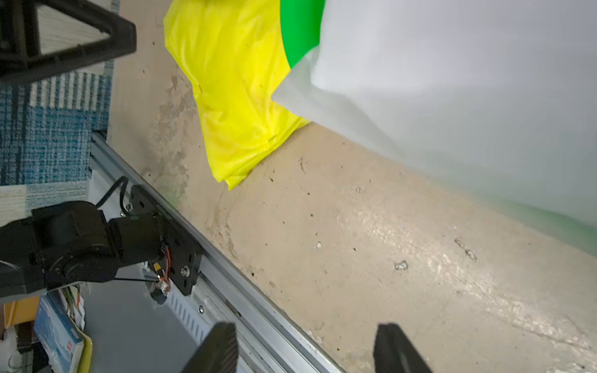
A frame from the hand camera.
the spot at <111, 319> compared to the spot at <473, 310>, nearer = The spot at <473, 310>.
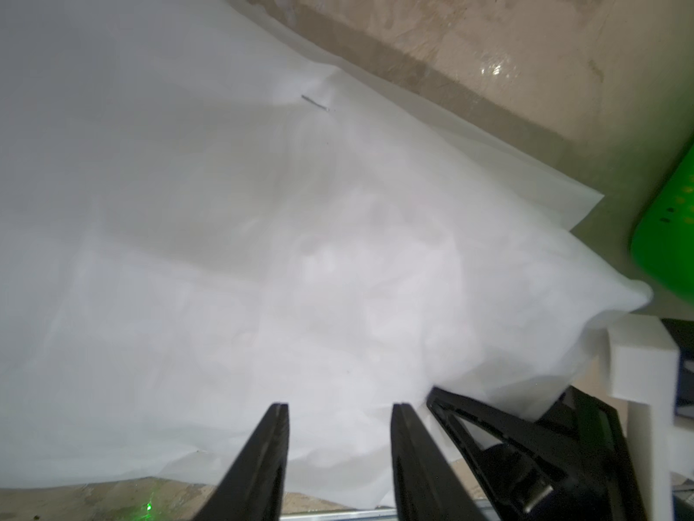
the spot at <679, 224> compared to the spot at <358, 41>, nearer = The spot at <358, 41>.
